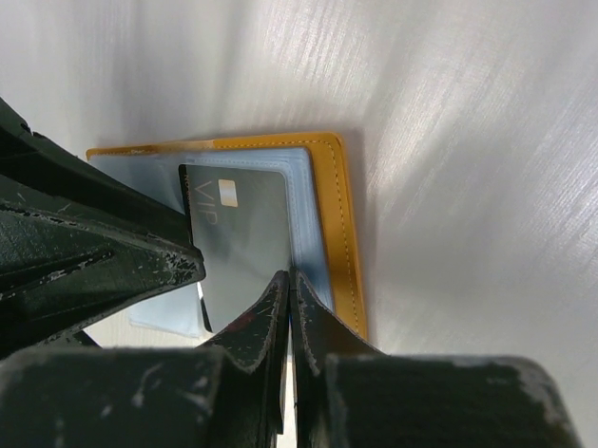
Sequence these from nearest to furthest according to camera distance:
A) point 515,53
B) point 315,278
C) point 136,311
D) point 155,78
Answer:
point 515,53, point 315,278, point 155,78, point 136,311

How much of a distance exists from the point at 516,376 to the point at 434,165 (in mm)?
91

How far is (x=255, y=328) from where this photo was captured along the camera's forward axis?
88mm

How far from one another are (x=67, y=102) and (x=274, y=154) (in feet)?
0.482

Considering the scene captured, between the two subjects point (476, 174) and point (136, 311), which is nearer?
point (476, 174)

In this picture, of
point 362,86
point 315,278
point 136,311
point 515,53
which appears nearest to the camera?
point 515,53

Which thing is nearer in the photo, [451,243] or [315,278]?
[451,243]

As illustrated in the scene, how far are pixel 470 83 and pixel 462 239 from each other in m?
0.047

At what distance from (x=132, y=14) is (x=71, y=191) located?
0.081 m

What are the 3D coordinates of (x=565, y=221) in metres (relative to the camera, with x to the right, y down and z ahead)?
(0.073, -0.001, 0.101)

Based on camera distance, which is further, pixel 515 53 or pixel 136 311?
pixel 136 311

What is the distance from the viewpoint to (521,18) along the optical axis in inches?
3.65

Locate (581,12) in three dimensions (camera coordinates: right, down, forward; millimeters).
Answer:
(66, -50, 87)

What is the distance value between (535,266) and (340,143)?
0.070m

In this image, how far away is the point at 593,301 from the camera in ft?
0.339

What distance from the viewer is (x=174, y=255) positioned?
0.143 meters

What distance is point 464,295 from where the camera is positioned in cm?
12.2

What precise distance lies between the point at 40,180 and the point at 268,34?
10.5cm

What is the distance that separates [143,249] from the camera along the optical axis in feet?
0.451

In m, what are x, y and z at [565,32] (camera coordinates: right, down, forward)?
(0.064, -0.046, 0.089)

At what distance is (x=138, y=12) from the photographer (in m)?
0.159

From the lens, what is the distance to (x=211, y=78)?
14.9 centimetres

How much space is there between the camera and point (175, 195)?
0.167 metres
